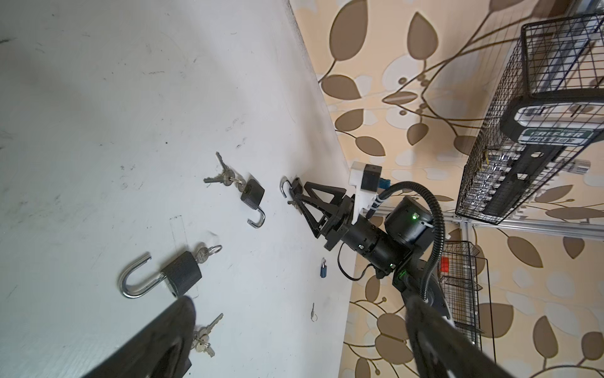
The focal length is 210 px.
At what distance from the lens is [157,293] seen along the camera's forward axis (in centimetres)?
19.6

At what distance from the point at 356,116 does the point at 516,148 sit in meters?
0.339

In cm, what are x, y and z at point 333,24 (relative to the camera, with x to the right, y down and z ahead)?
(6.2, -30.0, 41.2)

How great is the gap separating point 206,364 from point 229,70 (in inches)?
13.11

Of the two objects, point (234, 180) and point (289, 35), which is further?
point (289, 35)

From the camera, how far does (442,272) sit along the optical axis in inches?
28.70

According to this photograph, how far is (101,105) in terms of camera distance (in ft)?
0.511

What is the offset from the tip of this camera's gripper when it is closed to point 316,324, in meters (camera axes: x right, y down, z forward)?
(0.040, 0.279, 0.453)

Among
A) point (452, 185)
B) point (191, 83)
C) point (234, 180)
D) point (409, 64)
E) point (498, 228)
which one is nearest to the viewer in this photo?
point (191, 83)

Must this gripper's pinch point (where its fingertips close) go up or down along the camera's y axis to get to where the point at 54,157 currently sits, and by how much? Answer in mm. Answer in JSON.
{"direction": "up", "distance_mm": 69}

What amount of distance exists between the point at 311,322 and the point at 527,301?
0.758 meters

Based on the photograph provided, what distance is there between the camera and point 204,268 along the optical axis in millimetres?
241

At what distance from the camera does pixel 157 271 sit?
195 mm

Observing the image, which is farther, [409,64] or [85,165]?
[409,64]

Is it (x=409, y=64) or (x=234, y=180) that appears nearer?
(x=234, y=180)

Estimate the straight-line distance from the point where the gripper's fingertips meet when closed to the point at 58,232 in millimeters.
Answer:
169

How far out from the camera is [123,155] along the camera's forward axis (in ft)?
0.554

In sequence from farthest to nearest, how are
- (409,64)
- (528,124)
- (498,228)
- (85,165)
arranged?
(498,228), (409,64), (528,124), (85,165)

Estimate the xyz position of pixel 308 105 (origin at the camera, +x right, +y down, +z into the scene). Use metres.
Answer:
(0.015, -0.166, 0.454)

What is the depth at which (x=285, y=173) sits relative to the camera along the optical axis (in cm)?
38.2

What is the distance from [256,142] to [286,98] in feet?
0.379

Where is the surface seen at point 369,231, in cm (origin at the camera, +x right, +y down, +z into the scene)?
(11.7, 6.9, 36.1)

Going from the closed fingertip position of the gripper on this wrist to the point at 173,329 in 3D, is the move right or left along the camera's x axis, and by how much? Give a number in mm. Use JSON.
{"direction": "left", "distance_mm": 48}

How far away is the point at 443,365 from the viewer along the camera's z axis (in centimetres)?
7.1

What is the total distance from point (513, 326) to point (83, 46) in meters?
1.131

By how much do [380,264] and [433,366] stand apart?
0.304m

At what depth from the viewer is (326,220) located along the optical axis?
0.374 metres
